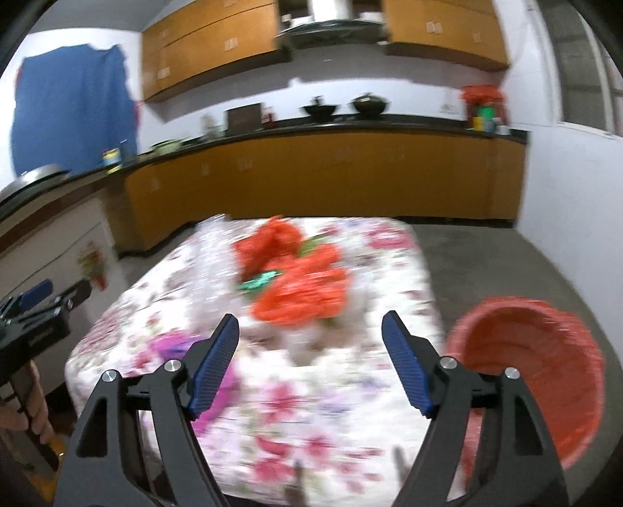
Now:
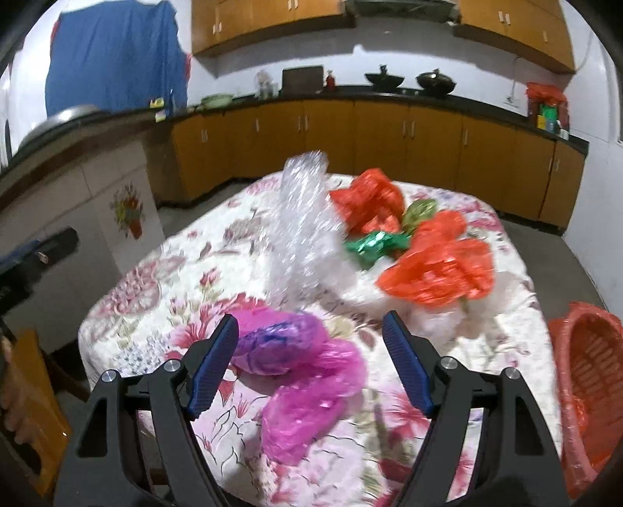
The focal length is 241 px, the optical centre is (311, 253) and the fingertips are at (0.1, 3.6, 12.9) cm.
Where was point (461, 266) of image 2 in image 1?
[318, 292]
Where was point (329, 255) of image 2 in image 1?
[225, 295]
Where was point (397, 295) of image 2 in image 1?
[264, 320]
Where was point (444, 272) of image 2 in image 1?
[302, 299]
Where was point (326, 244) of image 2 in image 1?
[224, 287]
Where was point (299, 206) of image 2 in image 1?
[206, 261]
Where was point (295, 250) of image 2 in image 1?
[202, 294]
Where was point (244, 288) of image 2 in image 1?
[177, 324]
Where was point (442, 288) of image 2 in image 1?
[294, 311]
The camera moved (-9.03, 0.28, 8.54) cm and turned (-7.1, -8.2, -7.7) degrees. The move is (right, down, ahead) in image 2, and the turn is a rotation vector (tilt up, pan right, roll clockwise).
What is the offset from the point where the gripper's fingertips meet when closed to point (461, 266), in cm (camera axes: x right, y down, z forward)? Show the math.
In image 1: (318, 292)
Lens distortion: too large to triangulate
Depth ≈ 17.5 cm
Right of the camera ≈ 12.7 cm
Down from the camera ≈ 1.1 cm
Offset = (right, down, depth) - fingertips = (12.7, 1.1, 17.5) - (0.1, 3.6, 12.9) = (12.6, -2.5, 4.6) cm
Between the fingers? no
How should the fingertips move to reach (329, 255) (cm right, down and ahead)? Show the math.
In image 1: (225, 295)
Lens distortion: too large to triangulate
Depth ≈ 21.4 cm
Right of the camera = (x - centre x) * depth / focal length = (329 - 311) * 21.4 / 241 = 1.6 cm
Down from the camera = (y - centre y) * depth / focal length = (255 - 253) * 21.4 / 241 = 0.2 cm
Offset = (right, down, depth) - fingertips = (1.6, 0.2, 21.4) - (0.1, 3.6, 12.9) = (1.5, -3.4, 8.5) cm
Between the fingers? no
